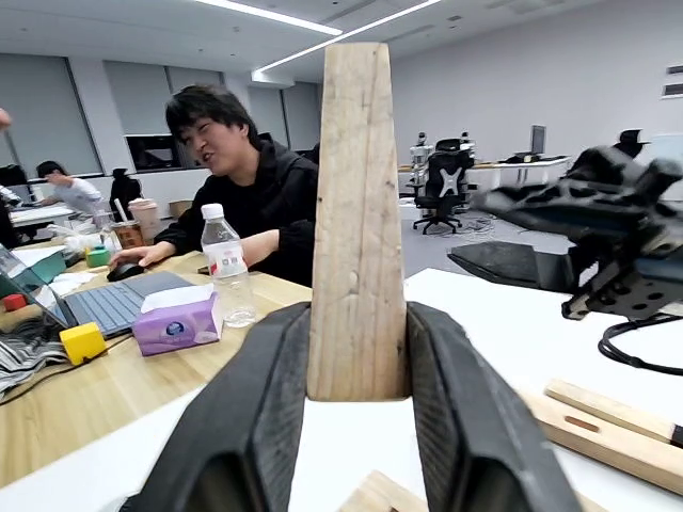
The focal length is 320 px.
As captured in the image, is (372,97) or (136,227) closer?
(372,97)

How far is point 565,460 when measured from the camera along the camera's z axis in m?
0.30

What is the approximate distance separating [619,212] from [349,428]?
0.975 feet

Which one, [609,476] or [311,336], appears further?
[609,476]

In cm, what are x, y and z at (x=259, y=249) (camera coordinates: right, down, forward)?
(-23.7, -8.1, 84.5)

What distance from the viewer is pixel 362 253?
101mm

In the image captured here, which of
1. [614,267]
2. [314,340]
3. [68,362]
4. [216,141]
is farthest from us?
[216,141]

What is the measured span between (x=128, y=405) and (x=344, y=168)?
470 millimetres

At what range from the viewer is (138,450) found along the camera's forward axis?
336 millimetres

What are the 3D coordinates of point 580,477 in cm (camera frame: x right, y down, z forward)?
(20.1, 17.2, 28.1)

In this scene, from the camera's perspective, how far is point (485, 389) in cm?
6.0

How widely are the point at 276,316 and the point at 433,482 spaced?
0.170 feet

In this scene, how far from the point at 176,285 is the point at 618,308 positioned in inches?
33.50

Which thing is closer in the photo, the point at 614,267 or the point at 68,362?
the point at 614,267

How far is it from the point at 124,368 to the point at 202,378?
0.14m

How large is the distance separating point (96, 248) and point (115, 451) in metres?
0.97

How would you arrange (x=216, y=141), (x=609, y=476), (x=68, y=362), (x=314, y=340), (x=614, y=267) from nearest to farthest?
(x=314, y=340)
(x=614, y=267)
(x=609, y=476)
(x=68, y=362)
(x=216, y=141)

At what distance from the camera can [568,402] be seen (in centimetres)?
35.7

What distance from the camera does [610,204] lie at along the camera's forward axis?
0.17 m

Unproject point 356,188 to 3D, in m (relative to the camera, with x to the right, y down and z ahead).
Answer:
(0.002, -0.031, 0.109)

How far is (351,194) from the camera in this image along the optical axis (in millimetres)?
108

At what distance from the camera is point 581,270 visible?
0.21 meters

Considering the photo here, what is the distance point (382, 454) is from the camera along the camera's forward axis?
12.30 inches
